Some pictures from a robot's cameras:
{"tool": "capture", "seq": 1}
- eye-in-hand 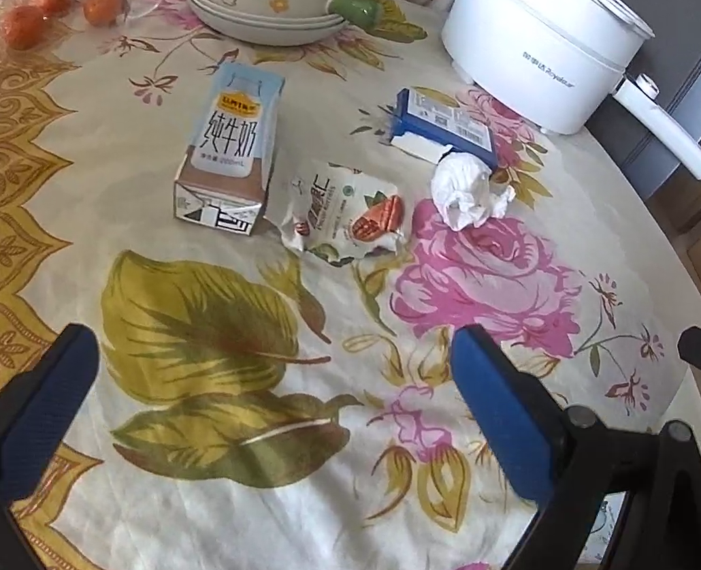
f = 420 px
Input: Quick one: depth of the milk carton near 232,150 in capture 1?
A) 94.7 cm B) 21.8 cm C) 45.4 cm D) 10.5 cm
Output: B
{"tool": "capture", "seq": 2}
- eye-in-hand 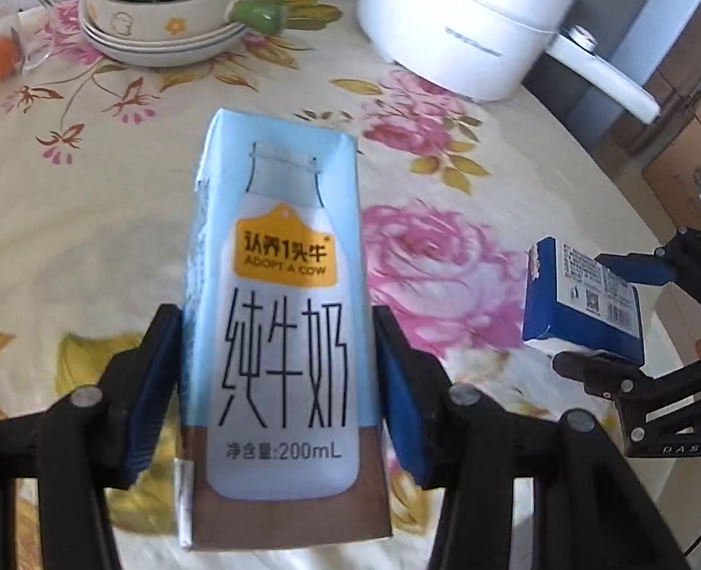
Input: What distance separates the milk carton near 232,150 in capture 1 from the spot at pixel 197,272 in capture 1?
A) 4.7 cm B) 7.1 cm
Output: B
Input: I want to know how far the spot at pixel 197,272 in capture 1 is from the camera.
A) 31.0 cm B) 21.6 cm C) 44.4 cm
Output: B
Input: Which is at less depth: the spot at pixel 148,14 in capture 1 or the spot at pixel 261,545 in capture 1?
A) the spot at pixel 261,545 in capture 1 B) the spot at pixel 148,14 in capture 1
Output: A
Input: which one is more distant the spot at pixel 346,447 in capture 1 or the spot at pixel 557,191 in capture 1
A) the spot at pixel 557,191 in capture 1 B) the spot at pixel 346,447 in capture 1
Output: A
